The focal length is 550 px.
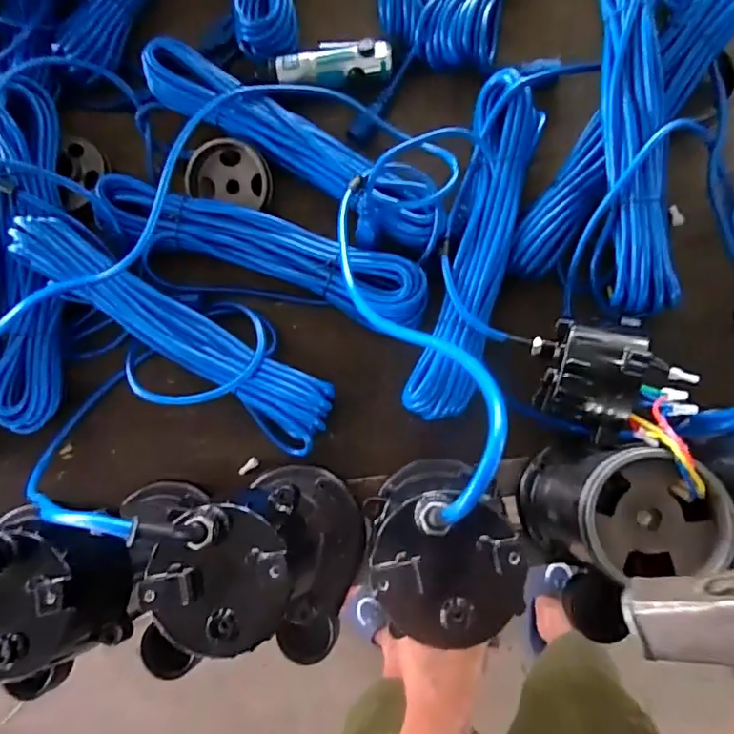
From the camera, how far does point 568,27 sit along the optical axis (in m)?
0.60

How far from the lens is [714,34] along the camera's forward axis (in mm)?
500

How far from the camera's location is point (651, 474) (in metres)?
0.37

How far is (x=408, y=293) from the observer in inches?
20.56

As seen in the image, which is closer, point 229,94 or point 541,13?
point 229,94

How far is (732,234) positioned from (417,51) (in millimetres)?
361

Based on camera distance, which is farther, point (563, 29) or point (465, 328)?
point (563, 29)

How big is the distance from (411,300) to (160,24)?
486 mm

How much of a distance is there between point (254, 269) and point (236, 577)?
0.34m

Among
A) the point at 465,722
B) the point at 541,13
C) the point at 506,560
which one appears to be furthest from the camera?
the point at 541,13

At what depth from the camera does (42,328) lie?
0.55 m

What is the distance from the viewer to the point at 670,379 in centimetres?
45.0

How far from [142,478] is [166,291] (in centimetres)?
19.9

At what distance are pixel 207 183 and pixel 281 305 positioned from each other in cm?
16.3

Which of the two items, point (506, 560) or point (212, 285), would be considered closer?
point (506, 560)

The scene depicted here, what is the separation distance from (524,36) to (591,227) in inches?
10.32

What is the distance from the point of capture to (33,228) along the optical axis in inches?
21.06

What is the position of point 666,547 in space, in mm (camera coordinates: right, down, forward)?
(193, 117, 355)

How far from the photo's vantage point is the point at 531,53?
60.3 cm

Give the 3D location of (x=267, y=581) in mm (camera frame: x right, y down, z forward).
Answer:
(-56, 120, 308)

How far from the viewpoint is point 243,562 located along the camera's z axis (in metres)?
0.31

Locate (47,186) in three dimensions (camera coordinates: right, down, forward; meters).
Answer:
(-0.334, -0.189, 0.575)

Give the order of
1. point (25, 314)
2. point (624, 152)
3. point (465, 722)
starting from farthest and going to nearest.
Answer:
point (25, 314) > point (624, 152) > point (465, 722)
